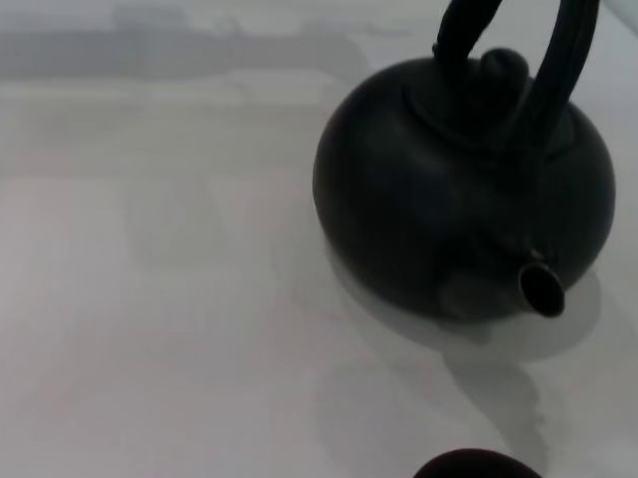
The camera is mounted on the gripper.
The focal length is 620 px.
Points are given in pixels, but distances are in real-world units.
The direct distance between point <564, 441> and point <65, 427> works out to 188mm.
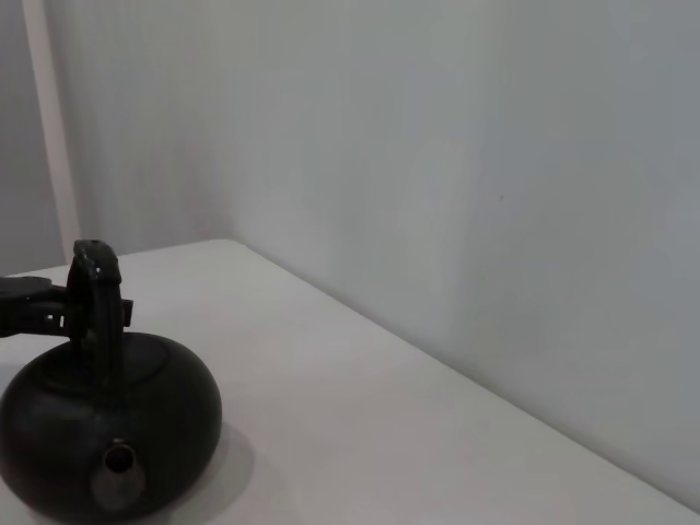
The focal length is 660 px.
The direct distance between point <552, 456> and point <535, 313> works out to 96mm.
